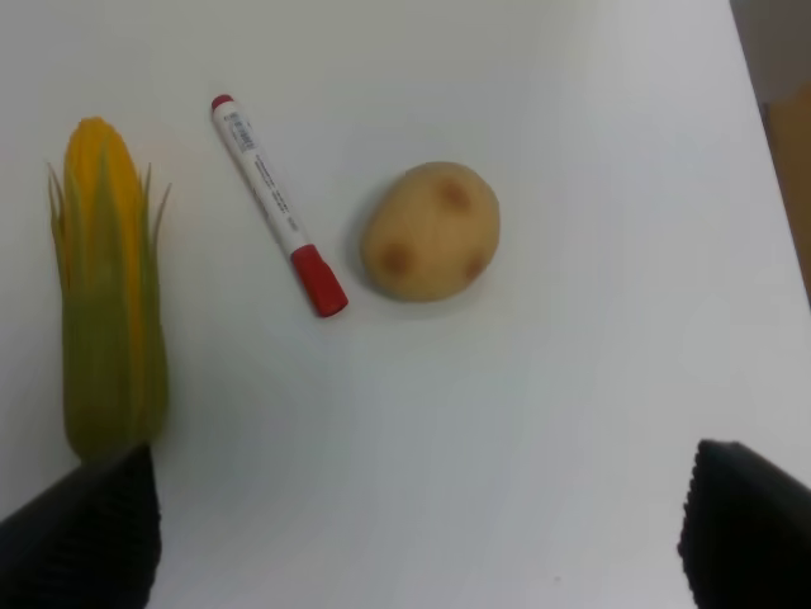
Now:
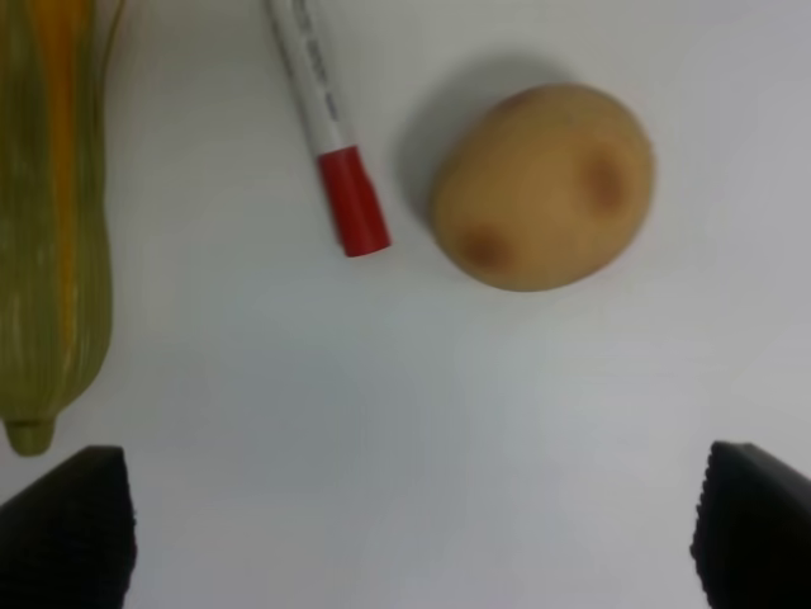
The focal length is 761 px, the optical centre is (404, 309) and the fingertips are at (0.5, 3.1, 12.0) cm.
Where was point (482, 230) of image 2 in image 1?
[391, 247]
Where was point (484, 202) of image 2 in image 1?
[388, 230]
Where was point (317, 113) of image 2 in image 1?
[284, 230]
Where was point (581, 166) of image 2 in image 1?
[437, 189]
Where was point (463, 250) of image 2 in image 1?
[384, 267]
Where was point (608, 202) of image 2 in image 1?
[460, 206]
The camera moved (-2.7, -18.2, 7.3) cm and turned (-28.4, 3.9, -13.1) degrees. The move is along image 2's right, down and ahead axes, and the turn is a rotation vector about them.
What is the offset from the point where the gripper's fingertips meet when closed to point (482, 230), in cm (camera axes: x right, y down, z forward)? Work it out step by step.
Match in image 1: (391, 247)
Lens distortion: small
Corrected for the turn = (391, 247) rotated by (28.4, -3.9, 13.1) degrees = (398, -192)
Shift in y = -192 - 230 = -422 px
Pixels from centre = -192 - 309 = -501 px
Depth = (focal length * move down - pixels from centre * move ahead) / shift = (761 * (-18.2) - (-501) * 7.3) / (-422) = (-13850.2 - (-3657.3)) / (-422) = -10192.9 / (-422) = 24.2 cm
Right of the camera = (x - centre x) * depth / focal length = (482 - 404) * 24.2 / 761 = 2.5 cm
Down from the camera = (y - centre y) * depth / focal length = (230 - 309) * 24.2 / 761 = -2.5 cm
Offset = (right, down, depth) - fingertips = (2.5, -2.5, 24.2) - (0.5, 3.1, 12.0) = (2.0, -5.6, 12.2) cm
Would the fingertips close on that exact spot? no
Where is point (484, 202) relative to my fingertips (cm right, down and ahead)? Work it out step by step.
Match in image 1: (388, 230)
Lens distortion: small
Corrected for the turn = (388, 230) rotated by (28.4, -3.9, 13.1) degrees = (399, -217)
Shift in y = -217 - 202 = -419 px
Pixels from centre = -217 - 309 = -526 px
Depth = (focal length * move down - pixels from centre * move ahead) / shift = (761 * (-18.2) - (-526) * 7.3) / (-419) = (-13850.2 - (-3839.8)) / (-419) = -10010.4 / (-419) = 23.9 cm
Right of the camera = (x - centre x) * depth / focal length = (484 - 404) * 23.9 / 761 = 2.5 cm
Down from the camera = (y - centre y) * depth / focal length = (202 - 309) * 23.9 / 761 = -3.4 cm
Offset = (right, down, depth) - fingertips = (2.5, -3.4, 23.9) - (0.5, 3.1, 12.0) = (2.0, -6.5, 11.9) cm
Would the fingertips close on that exact spot? no
